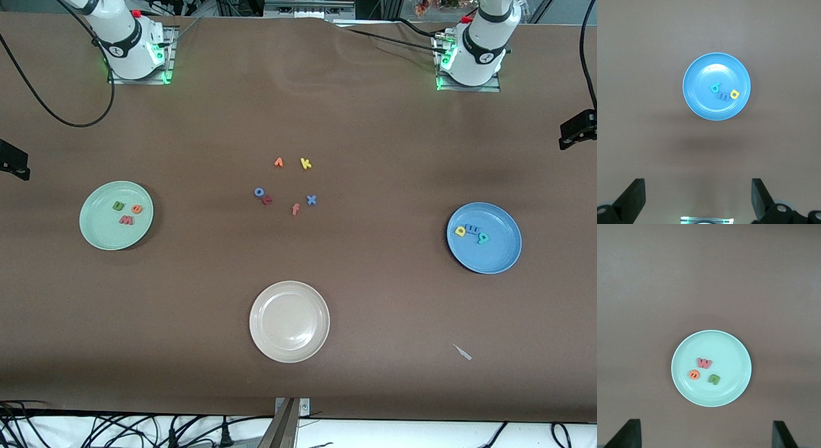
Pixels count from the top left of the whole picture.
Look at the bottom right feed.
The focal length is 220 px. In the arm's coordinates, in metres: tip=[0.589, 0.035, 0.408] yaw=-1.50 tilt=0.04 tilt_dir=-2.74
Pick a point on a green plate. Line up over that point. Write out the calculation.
Green plate: at (711, 368)
Where the gripper would land: (715, 344)
Offset right in the image ≈ -0.012 m
Offset up in the image ≈ -0.063 m
Image right, in the arm's axes = (cos(yaw), sin(yaw)) = (cos(-1.50), sin(-1.50)) = (0.071, -0.997)
Image up, in the arm's axes = (-sin(yaw), cos(yaw)) = (0.997, 0.071)
Move = offset right * image right + offset up * image up = -0.012 * (0.071, -0.997) + (-0.063) * (0.997, 0.071) = (-0.064, 0.007) m
Target = tip + move = (0.589, 0.035) + (-0.064, 0.007) = (0.525, 0.042) m
Distance to move = sqrt((-0.064)^2 + 0.007^2) = 0.064 m
Lined up before moving (within 0.02 m)? 0.064 >= 0.02, so no
